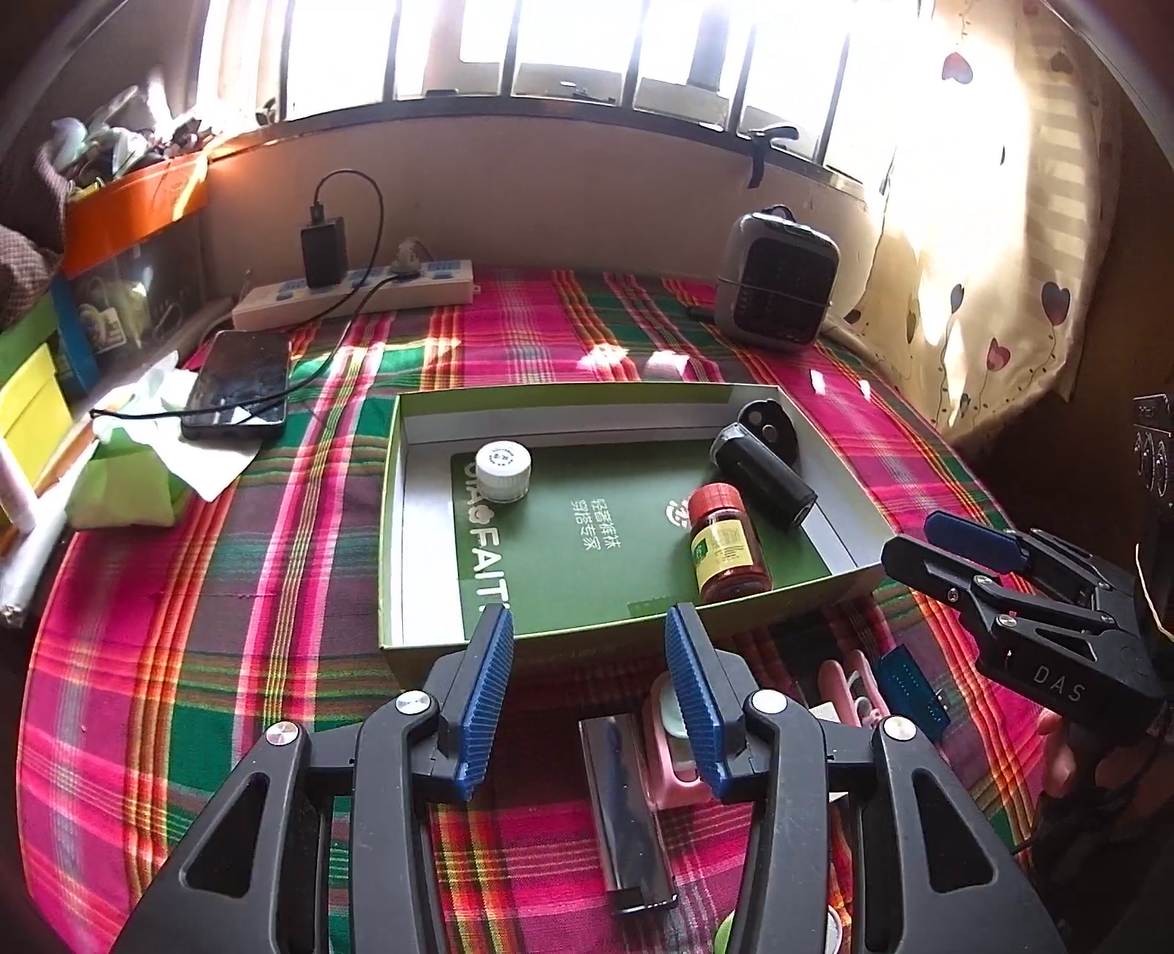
What's the camera depth reading for the red cap near column 711, row 498 (centimetres)? A rough figure will do. Digits only.
21
When you look at this picture and think about how far things are from the camera, which would you say is nearer, the white round cap near column 503, row 461 or the power strip?
white round cap
Could you tell me the width of the white round cap near column 503, row 461 (centimetres)? A rough figure will do. Digits only.
3
